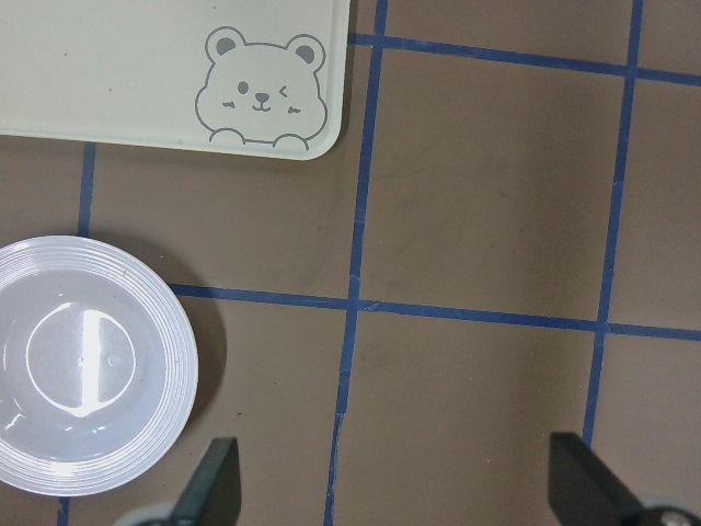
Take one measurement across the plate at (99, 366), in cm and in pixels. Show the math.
Physical span ≈ 21.8 cm
Edge pixels: (99, 242), (99, 491)
Apparent span = 491 - 242 = 249 px
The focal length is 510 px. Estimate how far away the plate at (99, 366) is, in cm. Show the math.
Depth = focal length * physical span / apparent span = 510 * 21.8 / 249 = 44.7 cm
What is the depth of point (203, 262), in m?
0.461
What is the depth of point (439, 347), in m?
0.478
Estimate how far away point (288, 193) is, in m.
0.461
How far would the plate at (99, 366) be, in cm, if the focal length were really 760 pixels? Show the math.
Depth = focal length * physical span / apparent span = 760 * 21.8 / 249 = 66.5 cm
